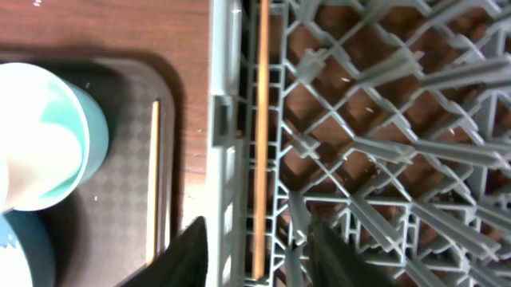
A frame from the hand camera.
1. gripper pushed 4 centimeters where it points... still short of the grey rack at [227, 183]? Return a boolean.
true
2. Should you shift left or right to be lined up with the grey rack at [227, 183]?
left
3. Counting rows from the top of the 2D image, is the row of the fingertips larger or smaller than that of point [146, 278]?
smaller
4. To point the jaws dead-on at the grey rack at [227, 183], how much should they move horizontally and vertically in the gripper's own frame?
left: 1.7 centimeters, then down: 2.3 centimeters
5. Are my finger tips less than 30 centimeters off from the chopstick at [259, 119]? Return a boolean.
true
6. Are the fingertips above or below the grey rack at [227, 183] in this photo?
below
